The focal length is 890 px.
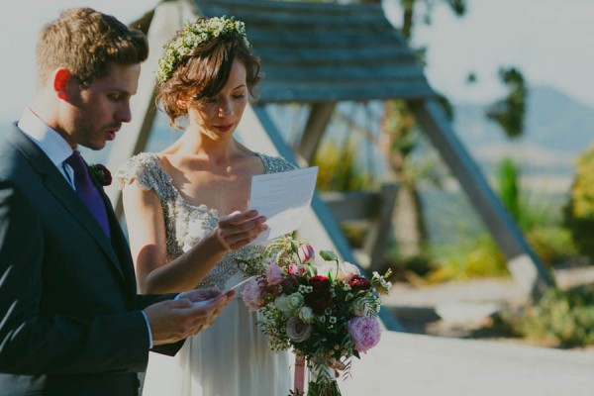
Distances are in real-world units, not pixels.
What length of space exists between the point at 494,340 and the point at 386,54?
238cm

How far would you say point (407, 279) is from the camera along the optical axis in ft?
33.8

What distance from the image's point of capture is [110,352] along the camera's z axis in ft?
5.79

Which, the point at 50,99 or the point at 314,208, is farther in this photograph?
the point at 314,208

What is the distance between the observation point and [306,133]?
26.8ft

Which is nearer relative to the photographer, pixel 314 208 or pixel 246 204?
pixel 246 204

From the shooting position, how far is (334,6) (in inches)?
281

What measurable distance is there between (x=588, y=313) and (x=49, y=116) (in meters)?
5.38

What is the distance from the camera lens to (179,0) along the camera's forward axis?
17.9 ft

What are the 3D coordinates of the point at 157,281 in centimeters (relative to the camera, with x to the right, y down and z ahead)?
(-39, 23, 249)

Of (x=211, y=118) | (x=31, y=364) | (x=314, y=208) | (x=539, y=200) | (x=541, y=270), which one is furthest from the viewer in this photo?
(x=539, y=200)

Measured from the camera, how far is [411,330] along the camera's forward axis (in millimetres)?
7539

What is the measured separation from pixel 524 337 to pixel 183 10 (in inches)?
140

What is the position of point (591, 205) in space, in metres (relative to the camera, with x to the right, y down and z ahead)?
(3.12, 0.08, 9.43)

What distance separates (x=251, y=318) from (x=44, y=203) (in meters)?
1.14

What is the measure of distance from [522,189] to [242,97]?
29.0 feet

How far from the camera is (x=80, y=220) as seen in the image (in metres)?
1.85

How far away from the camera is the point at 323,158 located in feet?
35.0

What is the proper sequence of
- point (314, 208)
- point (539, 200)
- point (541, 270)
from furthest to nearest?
point (539, 200)
point (541, 270)
point (314, 208)

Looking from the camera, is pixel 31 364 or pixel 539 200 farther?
pixel 539 200

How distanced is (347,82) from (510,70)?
450 cm

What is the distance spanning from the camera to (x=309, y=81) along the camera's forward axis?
6336 mm

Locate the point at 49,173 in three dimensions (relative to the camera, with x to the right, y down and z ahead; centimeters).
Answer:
(-51, -5, 183)
